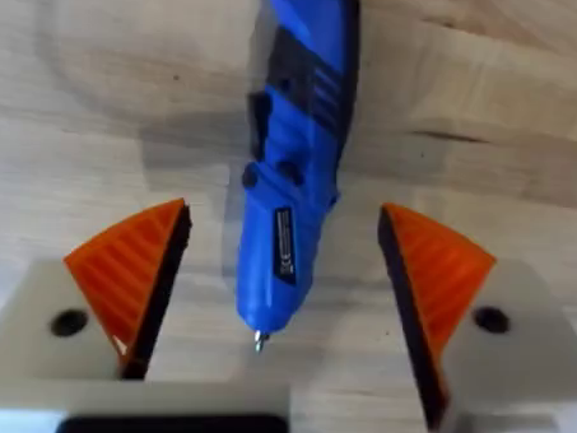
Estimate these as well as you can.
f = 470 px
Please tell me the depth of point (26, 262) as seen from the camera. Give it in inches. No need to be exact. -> About 11 in
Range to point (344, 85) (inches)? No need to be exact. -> About 9 in
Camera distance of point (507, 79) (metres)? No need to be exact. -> About 0.28 m
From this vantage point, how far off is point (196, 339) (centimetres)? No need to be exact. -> About 34 cm
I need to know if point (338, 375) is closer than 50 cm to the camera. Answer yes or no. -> Yes
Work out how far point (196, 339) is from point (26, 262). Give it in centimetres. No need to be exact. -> About 12 cm
